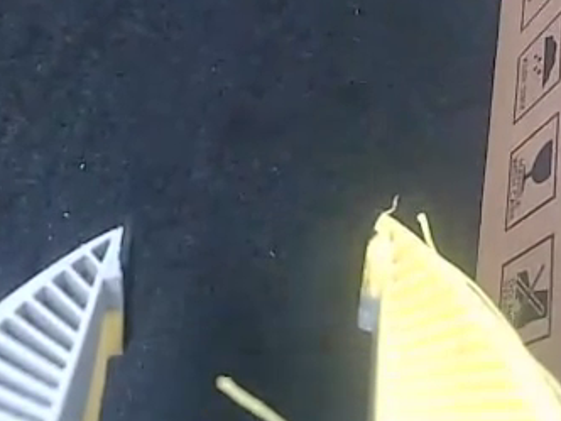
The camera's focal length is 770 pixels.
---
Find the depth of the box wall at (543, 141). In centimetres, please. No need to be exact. Roughly 19 cm.
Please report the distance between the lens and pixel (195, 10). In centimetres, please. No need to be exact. Roughly 22 cm.
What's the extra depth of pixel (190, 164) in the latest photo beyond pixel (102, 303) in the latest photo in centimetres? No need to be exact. Roughly 9 cm.
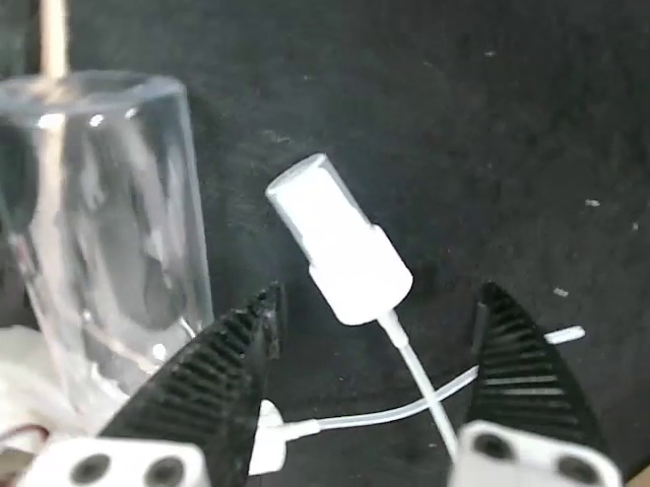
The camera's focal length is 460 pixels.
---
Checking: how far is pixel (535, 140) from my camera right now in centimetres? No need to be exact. Roughly 12 cm.
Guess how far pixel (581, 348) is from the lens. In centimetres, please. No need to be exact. Roughly 15 cm.
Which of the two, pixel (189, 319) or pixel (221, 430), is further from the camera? Pixel (189, 319).
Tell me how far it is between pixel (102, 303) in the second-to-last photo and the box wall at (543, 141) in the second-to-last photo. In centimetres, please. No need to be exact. Roughly 12 cm.
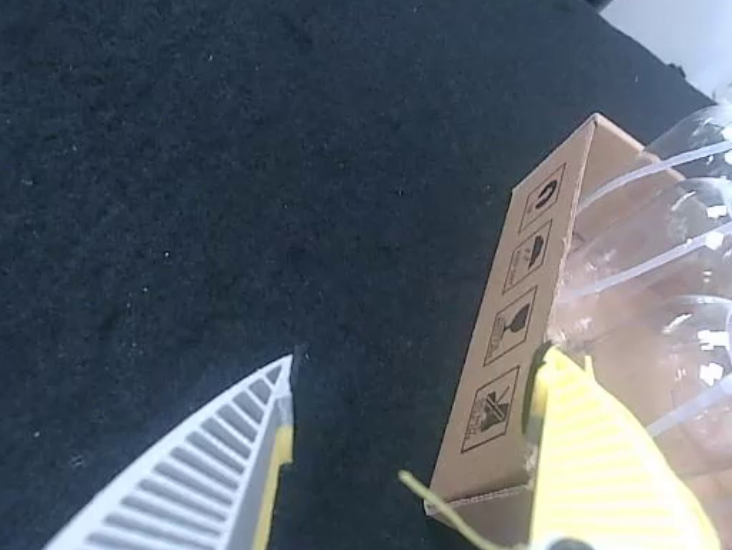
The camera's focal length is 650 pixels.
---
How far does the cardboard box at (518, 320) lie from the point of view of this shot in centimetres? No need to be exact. Roughly 21 cm.
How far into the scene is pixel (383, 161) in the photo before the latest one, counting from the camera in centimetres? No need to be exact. Roughly 12 cm.
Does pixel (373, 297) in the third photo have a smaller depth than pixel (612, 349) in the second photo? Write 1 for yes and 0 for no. 0
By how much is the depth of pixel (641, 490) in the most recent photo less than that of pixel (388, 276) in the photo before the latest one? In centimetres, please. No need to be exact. 3 cm.
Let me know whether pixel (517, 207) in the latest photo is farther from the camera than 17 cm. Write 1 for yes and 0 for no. 1
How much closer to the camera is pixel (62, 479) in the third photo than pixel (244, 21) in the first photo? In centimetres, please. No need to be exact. 6 cm.
